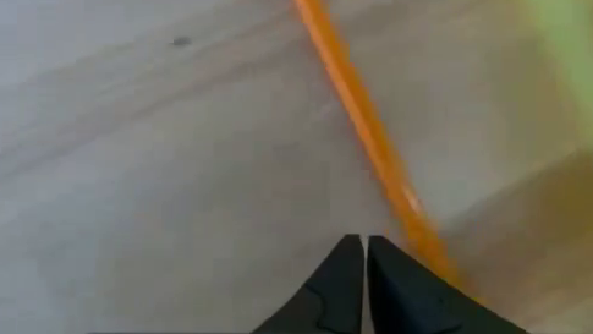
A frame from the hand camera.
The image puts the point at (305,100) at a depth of 0.117 metres.
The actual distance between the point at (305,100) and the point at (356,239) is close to 0.043 metres.
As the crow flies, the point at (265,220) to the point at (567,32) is 0.113 metres.
